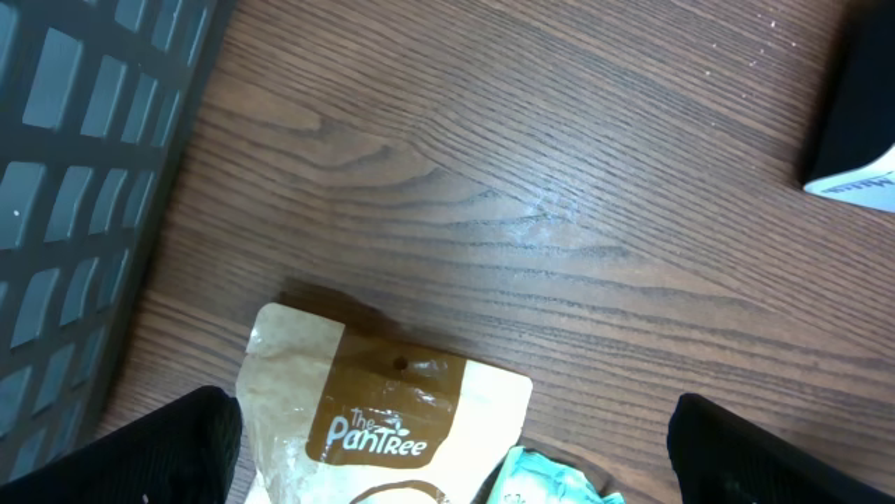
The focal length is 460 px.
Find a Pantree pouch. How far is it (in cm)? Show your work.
Position in the image: (383, 419)
Endpoints: (237, 392), (495, 467)
Apparent span = √((495 - 237)² + (467 - 392)²) = 269 px
True span ≈ 14.3 cm
Depth = focal length × true span / apparent span = 460 × 14.3 / 269 = 24.5 cm
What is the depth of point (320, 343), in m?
0.231
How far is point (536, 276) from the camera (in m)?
0.259
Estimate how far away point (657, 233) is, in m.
0.260
